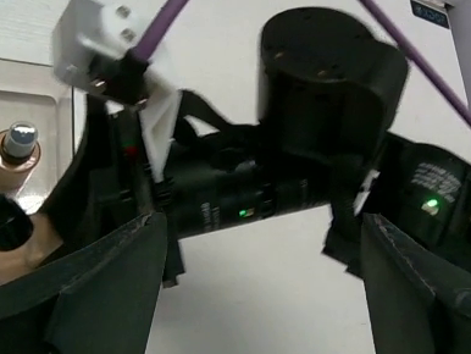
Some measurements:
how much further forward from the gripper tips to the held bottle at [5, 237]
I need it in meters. 0.050 meters
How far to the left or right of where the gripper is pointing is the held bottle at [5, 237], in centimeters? Left 14.1 centimeters
